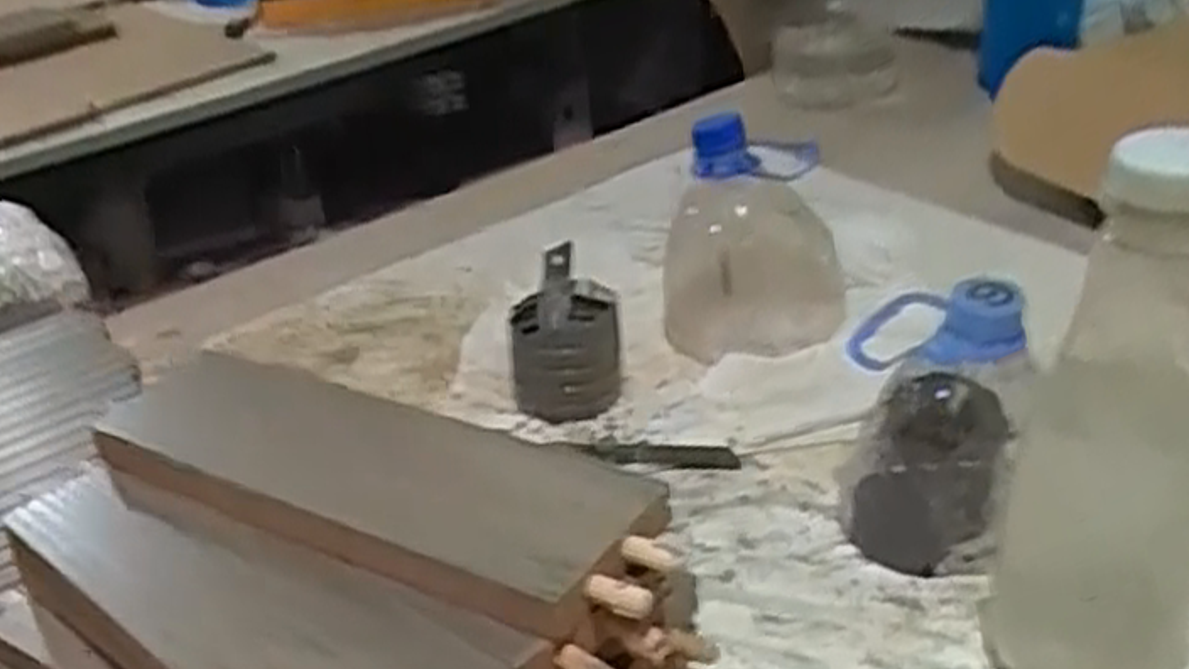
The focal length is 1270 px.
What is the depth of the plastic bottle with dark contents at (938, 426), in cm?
57.7
